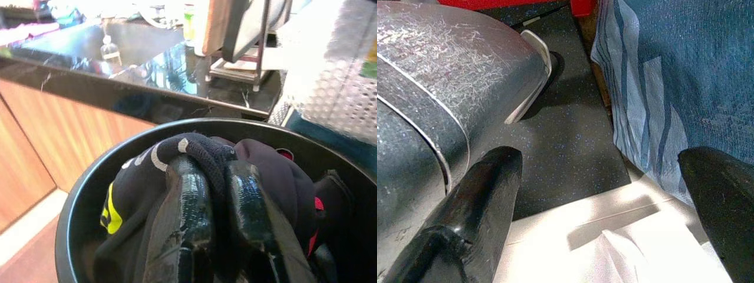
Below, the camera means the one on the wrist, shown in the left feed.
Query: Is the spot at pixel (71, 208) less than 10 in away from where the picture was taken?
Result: Yes
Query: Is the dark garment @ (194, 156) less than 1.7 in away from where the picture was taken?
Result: No
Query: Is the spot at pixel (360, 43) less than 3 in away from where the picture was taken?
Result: No
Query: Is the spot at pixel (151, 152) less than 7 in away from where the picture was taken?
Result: Yes
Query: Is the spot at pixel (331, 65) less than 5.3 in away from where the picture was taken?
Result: No
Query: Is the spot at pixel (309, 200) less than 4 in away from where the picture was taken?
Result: No
